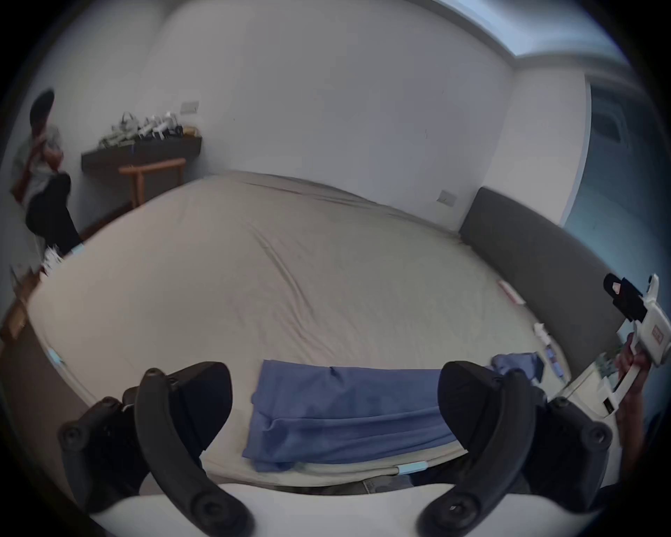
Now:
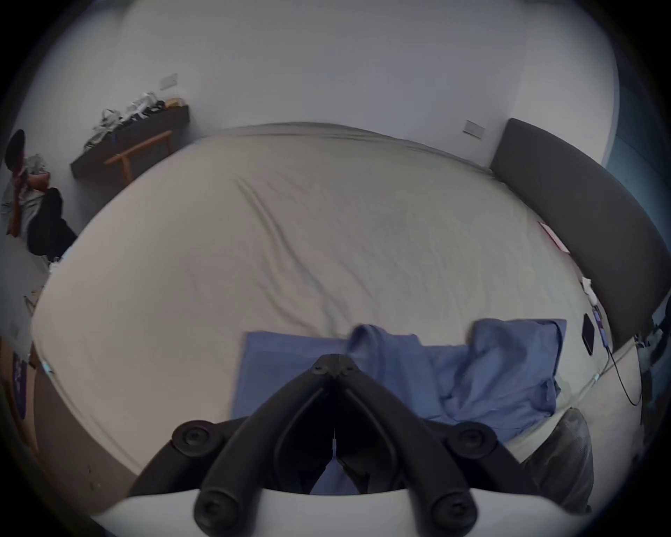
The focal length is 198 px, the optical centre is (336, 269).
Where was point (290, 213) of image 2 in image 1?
[304, 270]
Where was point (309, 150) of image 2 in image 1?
[310, 212]
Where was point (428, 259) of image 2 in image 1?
[400, 311]
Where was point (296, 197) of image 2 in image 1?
[306, 257]
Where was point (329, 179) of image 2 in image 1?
[328, 243]
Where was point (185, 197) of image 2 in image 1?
[211, 236]
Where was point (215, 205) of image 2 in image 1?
[242, 252]
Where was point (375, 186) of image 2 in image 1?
[363, 253]
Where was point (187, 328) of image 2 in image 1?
[237, 345]
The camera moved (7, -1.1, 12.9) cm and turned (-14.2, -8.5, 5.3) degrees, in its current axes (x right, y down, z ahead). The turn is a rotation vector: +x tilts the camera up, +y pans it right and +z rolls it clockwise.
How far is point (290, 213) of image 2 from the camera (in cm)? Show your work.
Same point in image 1: (304, 270)
Lens distortion: small
With the camera's turn undone = (304, 270) rotated by (14.2, 8.5, -5.3) degrees = (331, 222)
Parallax in x = 331 - 290 = 41 px
Pixels from centre = 331 - 336 = -5 px
Depth = (focal length · move right - pixels from centre · move ahead) / parallax = (198 · 7 - (-5) · 12.9) / 41 = (1386 - (-64.5)) / 41 = 1450.5 / 41 = 35.4 cm
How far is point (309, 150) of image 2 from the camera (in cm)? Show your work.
Same point in image 1: (310, 212)
Lens distortion: too large to triangulate
Depth ≈ 63.2 cm
